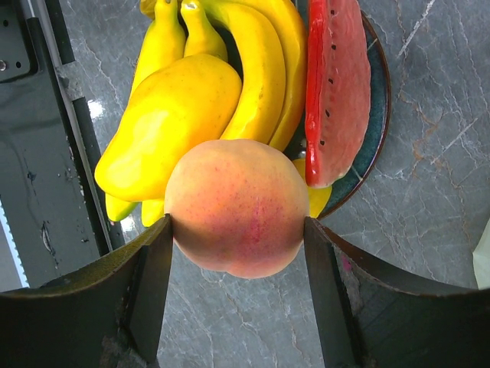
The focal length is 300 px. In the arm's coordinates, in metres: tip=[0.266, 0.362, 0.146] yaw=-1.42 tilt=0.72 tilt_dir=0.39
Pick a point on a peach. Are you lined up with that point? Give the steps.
Peach: pixel (237, 206)
Where the gripper would land if lowered vertically: (239, 226)
Gap right in the picture ≈ 0.001 m
Gap up in the picture ≈ 0.013 m
Picture right, in the arm's axes = (cos(yaw), sin(yaw)) = (cos(-1.42), sin(-1.42)) = (0.150, -0.989)
Picture up, in the arm's axes = (-sin(yaw), cos(yaw)) = (0.989, 0.150)
Move = gap right × picture right + gap up × picture up = 0.001 × (0.150, -0.989) + 0.013 × (0.989, 0.150) = (0.013, 0.001) m
New position = tip + move = (0.266, 0.362) + (0.013, 0.001) = (0.279, 0.363) m
Length of the move = √(0.013² + 0.001²) = 0.013 m
Lined up (within 0.02 m)? 0.013 < 0.02, so yes
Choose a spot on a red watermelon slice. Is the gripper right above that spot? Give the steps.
Red watermelon slice: pixel (339, 69)
Where the gripper would land if lowered vertically: (239, 226)
Gap right in the picture ≈ 0.051 m
Gap up in the picture ≈ 0.085 m
Picture right, in the arm's axes = (cos(yaw), sin(yaw)) = (cos(-1.42), sin(-1.42)) = (0.150, -0.989)
Picture up, in the arm's axes = (-sin(yaw), cos(yaw)) = (0.989, 0.150)
Move = gap right × picture right + gap up × picture up = 0.051 × (0.150, -0.989) + 0.085 × (0.989, 0.150) = (0.092, -0.038) m
New position = tip + move = (0.266, 0.362) + (0.092, -0.038) = (0.358, 0.324) m
Length of the move = √(0.092² + (-0.038)²) = 0.100 m
Lined up (within 0.02 m)? 0.100 ≥ 0.02, so no
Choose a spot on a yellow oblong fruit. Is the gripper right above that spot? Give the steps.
Yellow oblong fruit: pixel (182, 106)
Where the gripper would land if lowered vertically: (239, 226)
Gap right in the picture ≈ -0.042 m
Gap up in the picture ≈ 0.061 m
Picture right, in the arm's axes = (cos(yaw), sin(yaw)) = (cos(-1.42), sin(-1.42)) = (0.150, -0.989)
Picture up, in the arm's axes = (-sin(yaw), cos(yaw)) = (0.989, 0.150)
Move = gap right × picture right + gap up × picture up = -0.042 × (0.150, -0.989) + 0.061 × (0.989, 0.150) = (0.054, 0.051) m
New position = tip + move = (0.266, 0.362) + (0.054, 0.051) = (0.320, 0.413) m
Length of the move = √(0.054² + 0.051²) = 0.074 m
Lined up (within 0.02 m)? 0.074 ≥ 0.02, so no
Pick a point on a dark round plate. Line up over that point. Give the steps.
Dark round plate: pixel (346, 185)
Where the gripper would land if lowered vertically: (239, 226)
Gap right in the picture ≈ 0.063 m
Gap up in the picture ≈ 0.005 m
Picture right, in the arm's axes = (cos(yaw), sin(yaw)) = (cos(-1.42), sin(-1.42)) = (0.150, -0.989)
Picture up, in the arm's axes = (-sin(yaw), cos(yaw)) = (0.989, 0.150)
Move = gap right × picture right + gap up × picture up = 0.063 × (0.150, -0.989) + 0.005 × (0.989, 0.150) = (0.014, -0.062) m
New position = tip + move = (0.266, 0.362) + (0.014, -0.062) = (0.280, 0.300) m
Length of the move = √(0.014² + (-0.062)²) = 0.064 m
Lined up before the move (within 0.02 m)? 0.064 ≥ 0.02, so no
